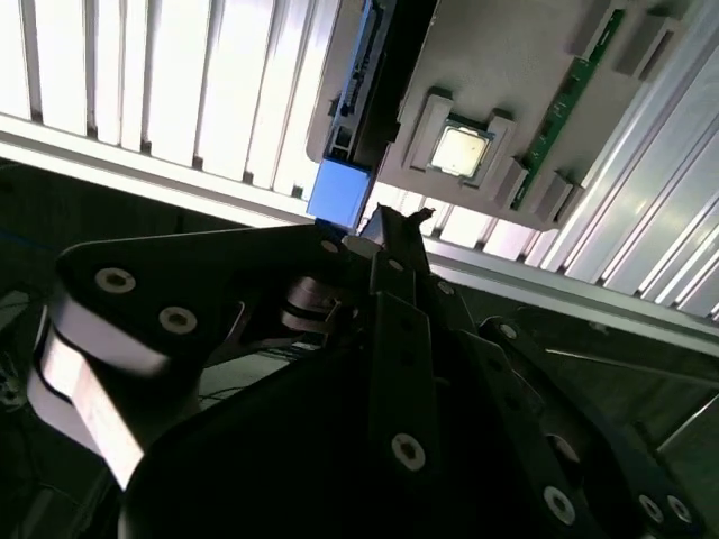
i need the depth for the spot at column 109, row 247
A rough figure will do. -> Around 79 millimetres
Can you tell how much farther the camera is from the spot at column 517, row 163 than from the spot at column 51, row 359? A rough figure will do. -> Around 238 millimetres
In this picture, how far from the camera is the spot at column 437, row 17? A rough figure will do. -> Around 278 millimetres
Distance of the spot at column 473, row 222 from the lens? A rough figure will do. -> Around 364 millimetres
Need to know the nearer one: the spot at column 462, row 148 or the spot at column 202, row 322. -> The spot at column 202, row 322
